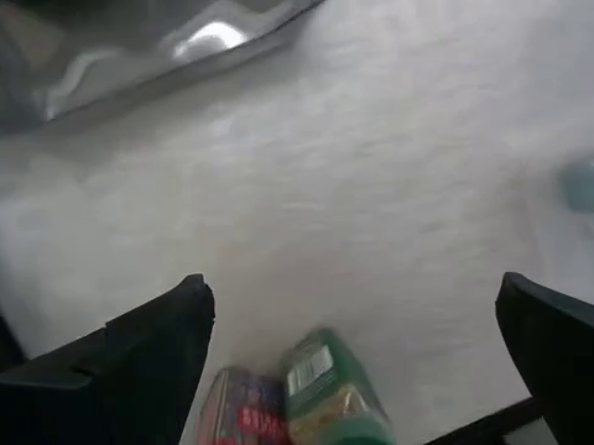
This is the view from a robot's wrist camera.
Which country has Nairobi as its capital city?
Kenya
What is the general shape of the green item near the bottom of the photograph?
Roughly cylindrical
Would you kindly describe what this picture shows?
A blurry view between two black gripper fingers shows a pale surface with a green container and a red package near the bottom, a shiny metallic object at the upper left, and a bluish-green item at the right edge.
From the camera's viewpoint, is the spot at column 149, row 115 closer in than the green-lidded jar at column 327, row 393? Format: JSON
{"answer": false}
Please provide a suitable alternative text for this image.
Two black gripper fingers above a pale surface holding a few household items.
